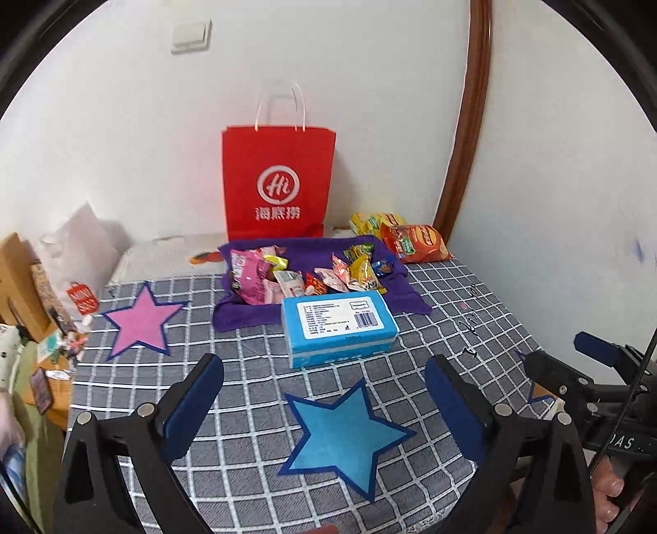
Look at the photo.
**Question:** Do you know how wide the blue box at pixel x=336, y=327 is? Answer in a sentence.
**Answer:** Width-wise, the blue box at pixel x=336, y=327 comes in at 9.7 cm.

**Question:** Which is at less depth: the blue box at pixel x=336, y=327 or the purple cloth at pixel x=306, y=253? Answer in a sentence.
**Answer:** The nearer to the camera, of the blue box at pixel x=336, y=327 and the purple cloth at pixel x=306, y=253, is the blue box.

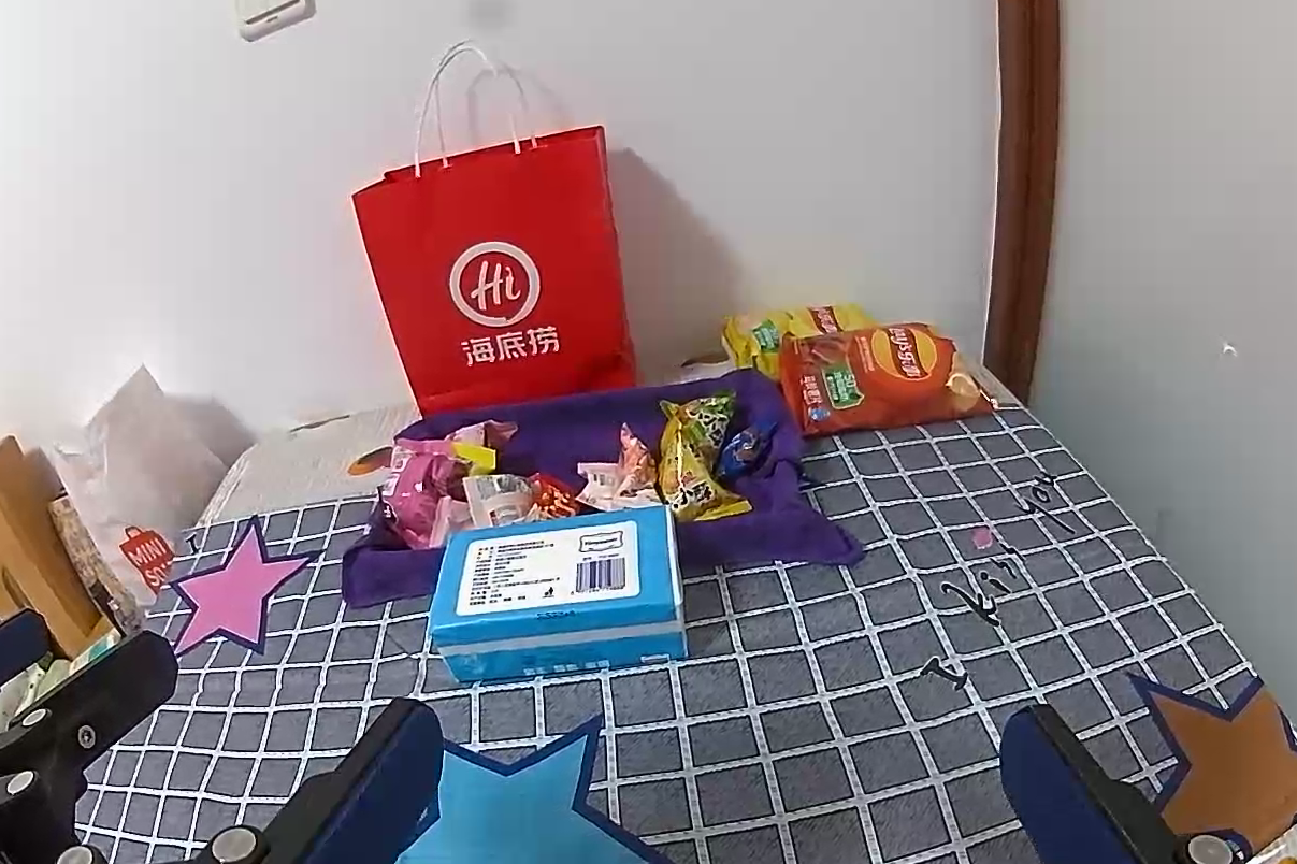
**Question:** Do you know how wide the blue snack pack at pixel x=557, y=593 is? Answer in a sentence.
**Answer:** Width-wise, the blue snack pack at pixel x=557, y=593 comes in at 9.8 cm.

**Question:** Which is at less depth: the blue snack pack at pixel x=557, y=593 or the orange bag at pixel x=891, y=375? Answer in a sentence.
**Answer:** The nearer to the camera, of the blue snack pack at pixel x=557, y=593 and the orange bag at pixel x=891, y=375, is the blue snack pack.

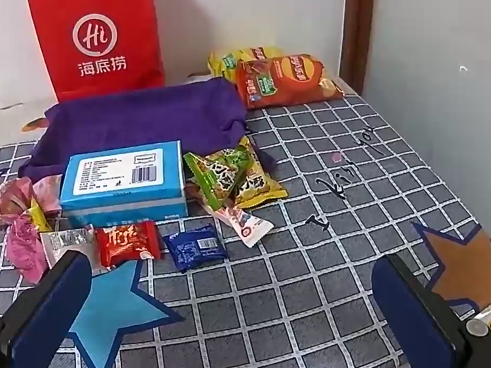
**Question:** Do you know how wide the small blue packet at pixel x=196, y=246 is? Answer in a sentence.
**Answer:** Width-wise, the small blue packet at pixel x=196, y=246 comes in at 5.7 cm.

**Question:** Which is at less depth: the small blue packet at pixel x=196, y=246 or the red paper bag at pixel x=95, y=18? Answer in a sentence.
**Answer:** The nearer to the camera, of the small blue packet at pixel x=196, y=246 and the red paper bag at pixel x=95, y=18, is the small blue packet.

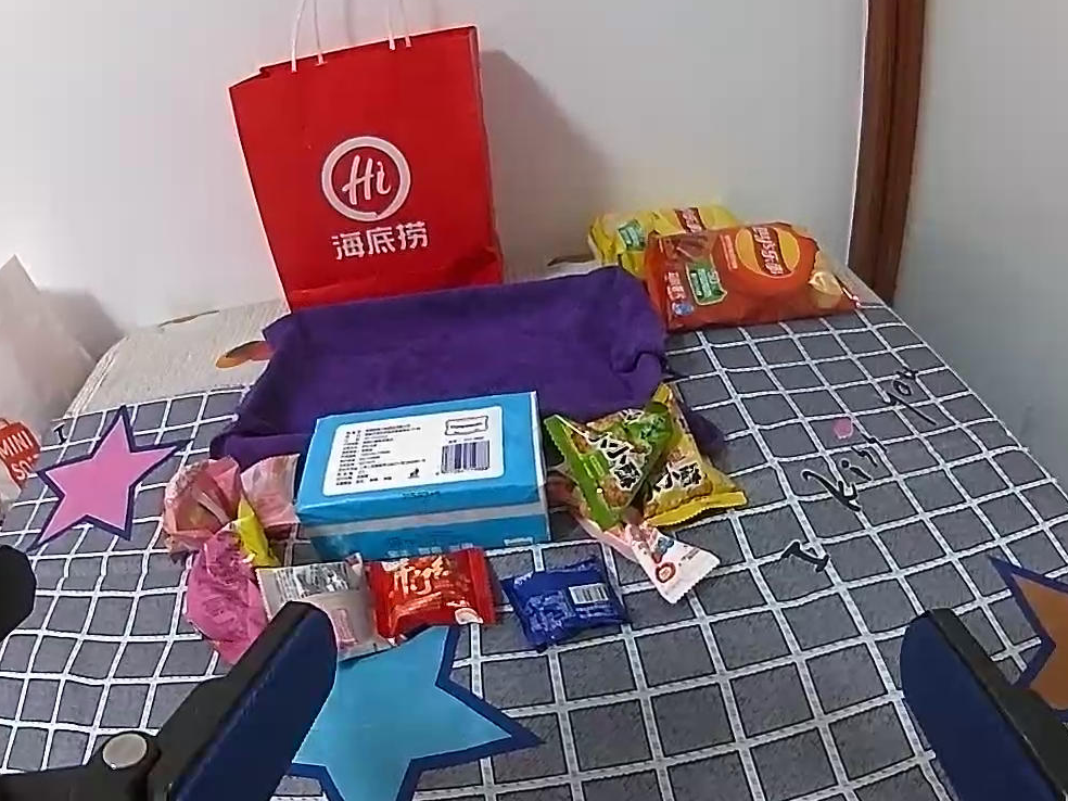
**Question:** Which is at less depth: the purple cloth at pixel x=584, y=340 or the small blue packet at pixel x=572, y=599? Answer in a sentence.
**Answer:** The nearer to the camera, of the purple cloth at pixel x=584, y=340 and the small blue packet at pixel x=572, y=599, is the small blue packet.

